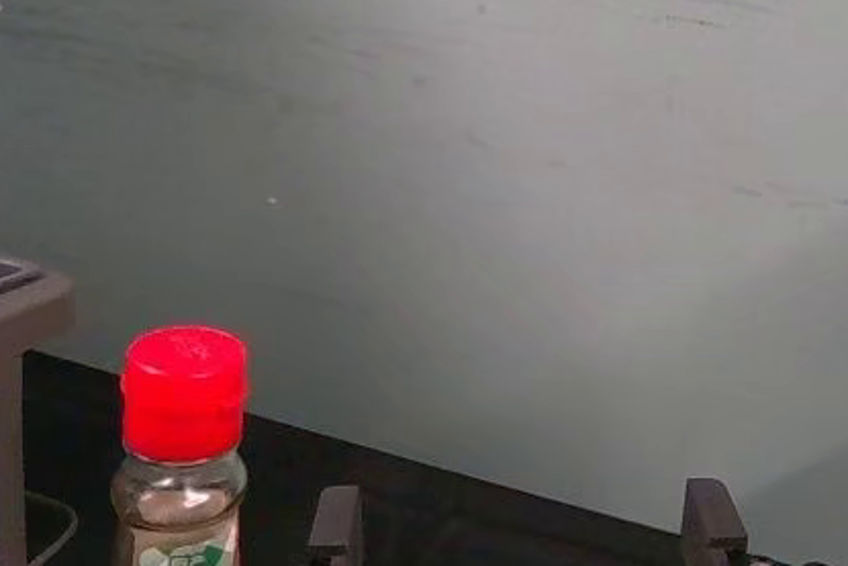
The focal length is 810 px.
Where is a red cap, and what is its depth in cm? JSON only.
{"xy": [184, 372], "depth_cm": 19.5}
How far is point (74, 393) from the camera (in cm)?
47.7
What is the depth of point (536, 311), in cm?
74.4
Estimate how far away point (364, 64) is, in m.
0.73
